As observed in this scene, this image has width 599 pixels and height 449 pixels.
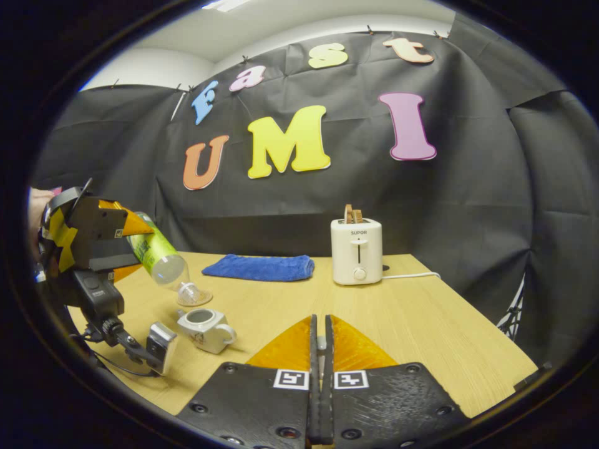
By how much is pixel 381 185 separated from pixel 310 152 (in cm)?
29.5

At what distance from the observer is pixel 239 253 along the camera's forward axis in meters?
0.843

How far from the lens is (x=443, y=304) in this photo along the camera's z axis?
276mm

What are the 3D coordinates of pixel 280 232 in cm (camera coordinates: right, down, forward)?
(-7.4, 3.7, 76.4)

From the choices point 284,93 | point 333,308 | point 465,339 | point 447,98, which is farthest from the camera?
point 284,93

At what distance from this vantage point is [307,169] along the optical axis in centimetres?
70.6

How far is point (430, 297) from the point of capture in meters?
0.319

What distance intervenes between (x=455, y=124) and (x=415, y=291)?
0.636 m

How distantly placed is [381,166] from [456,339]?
586mm

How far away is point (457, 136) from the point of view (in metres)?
0.441

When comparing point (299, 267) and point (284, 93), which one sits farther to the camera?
point (284, 93)

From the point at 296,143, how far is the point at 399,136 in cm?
38.1

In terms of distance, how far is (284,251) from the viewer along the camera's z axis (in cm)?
77.2

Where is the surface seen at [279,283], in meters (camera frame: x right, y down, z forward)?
(-0.057, 0.178, 0.509)

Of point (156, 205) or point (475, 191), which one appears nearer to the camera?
point (475, 191)

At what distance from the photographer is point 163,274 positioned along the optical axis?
0.713 ft

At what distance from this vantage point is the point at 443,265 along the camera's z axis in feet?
1.757

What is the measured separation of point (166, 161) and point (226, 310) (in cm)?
117.1

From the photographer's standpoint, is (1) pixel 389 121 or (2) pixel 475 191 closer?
(2) pixel 475 191

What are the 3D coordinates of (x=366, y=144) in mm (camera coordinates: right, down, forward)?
(219, -309, 596)

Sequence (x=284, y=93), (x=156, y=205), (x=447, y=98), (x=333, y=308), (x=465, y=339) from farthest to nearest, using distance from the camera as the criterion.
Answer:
1. (x=156, y=205)
2. (x=284, y=93)
3. (x=447, y=98)
4. (x=333, y=308)
5. (x=465, y=339)

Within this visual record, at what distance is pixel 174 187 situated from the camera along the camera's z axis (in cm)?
96.8

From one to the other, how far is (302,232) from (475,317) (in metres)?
0.623
